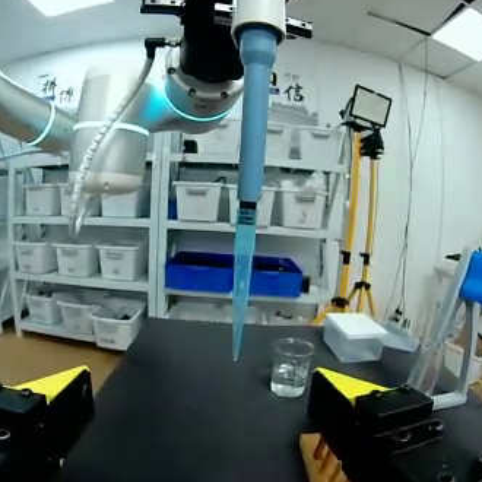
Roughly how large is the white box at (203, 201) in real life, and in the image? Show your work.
True size: about 24.4 cm
Edges: (178, 200), (218, 202)
Apparent size = sqrt((218 - 178)^2 + (202 - 200)^2) = 40 px
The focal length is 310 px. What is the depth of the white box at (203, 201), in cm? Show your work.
Depth = focal length * true size / apparent size = 310 * 24.4 / 40 = 189.1 cm
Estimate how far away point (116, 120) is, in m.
0.296
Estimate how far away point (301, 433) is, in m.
0.367
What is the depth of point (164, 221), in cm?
189.5
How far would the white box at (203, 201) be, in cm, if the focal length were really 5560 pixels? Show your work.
Depth = focal length * true size / apparent size = 5560 * 24.4 / 40 = 3391.6 cm
